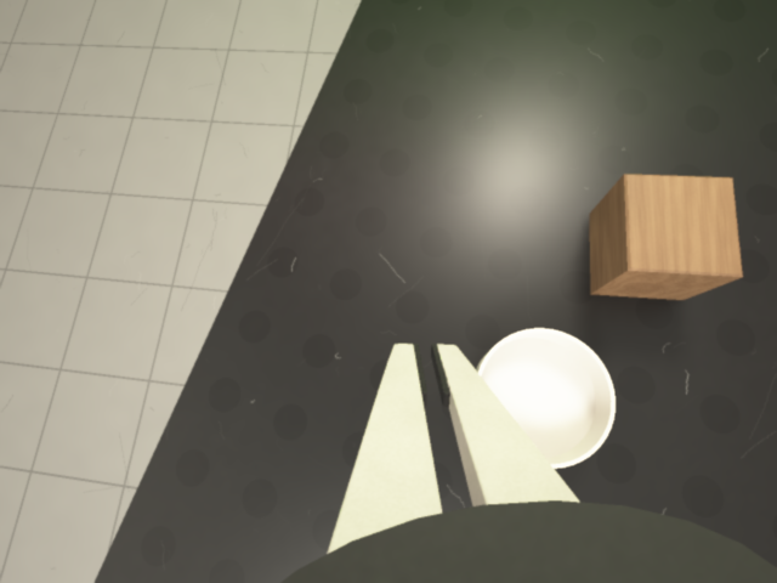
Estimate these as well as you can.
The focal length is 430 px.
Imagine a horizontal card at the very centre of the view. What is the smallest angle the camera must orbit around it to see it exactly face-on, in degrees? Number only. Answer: 15
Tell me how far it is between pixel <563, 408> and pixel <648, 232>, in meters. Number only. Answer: 0.092
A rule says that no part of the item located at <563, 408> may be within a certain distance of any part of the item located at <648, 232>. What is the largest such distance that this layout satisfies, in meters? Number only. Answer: 0.033
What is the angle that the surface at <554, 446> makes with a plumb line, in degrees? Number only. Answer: 90
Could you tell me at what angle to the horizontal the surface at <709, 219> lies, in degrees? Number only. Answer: 0
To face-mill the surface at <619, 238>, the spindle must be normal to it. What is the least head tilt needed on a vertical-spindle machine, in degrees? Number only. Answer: 90
